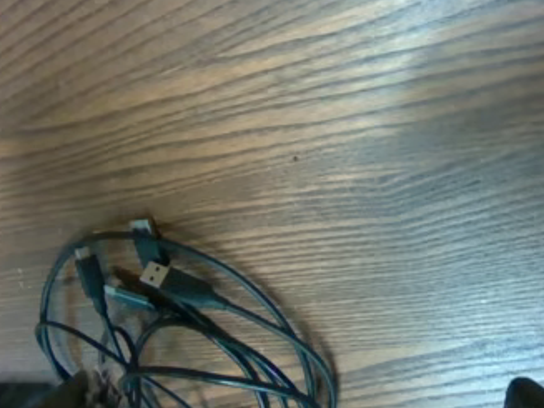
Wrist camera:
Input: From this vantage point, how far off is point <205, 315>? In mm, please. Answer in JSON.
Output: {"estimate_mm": 315}
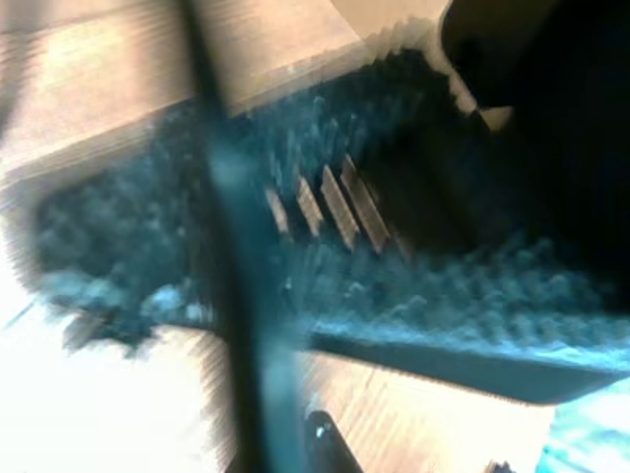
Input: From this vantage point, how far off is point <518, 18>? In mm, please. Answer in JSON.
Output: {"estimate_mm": 86}
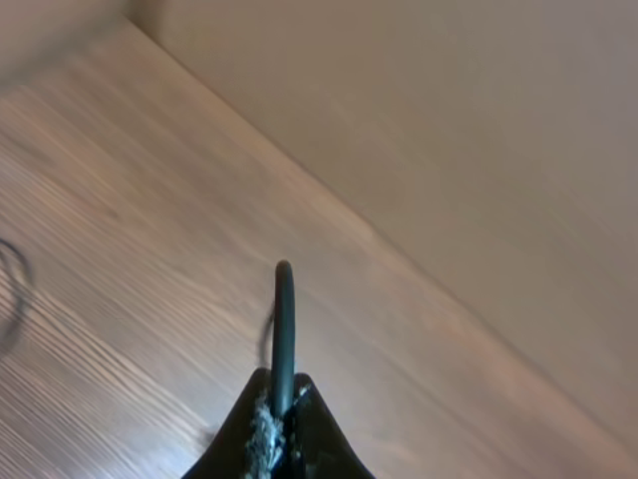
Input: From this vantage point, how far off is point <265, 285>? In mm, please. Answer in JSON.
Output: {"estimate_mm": 569}
